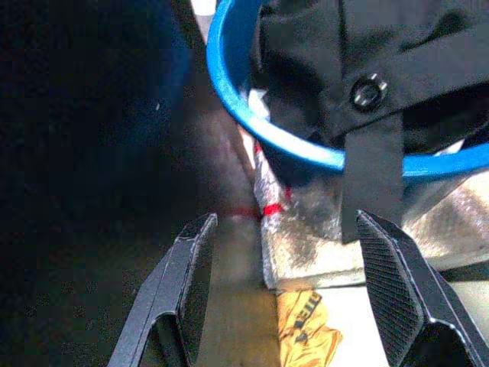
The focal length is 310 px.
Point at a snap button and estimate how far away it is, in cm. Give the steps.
Location: (368, 92)
Opposite edges: (356, 81), (380, 105)
Size in the image = √((380 - 356)² + (105 - 81)²) = 34 px
Physical size ≈ 2.1 cm
Distance from the camera = focal length × physical size / size in the image = 310 × 2.1 / 34 = 19.1 cm
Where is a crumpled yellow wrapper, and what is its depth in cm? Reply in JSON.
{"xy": [309, 332], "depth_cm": 61.9}
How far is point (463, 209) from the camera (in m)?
0.423
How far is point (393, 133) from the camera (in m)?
0.187
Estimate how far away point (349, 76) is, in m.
0.202
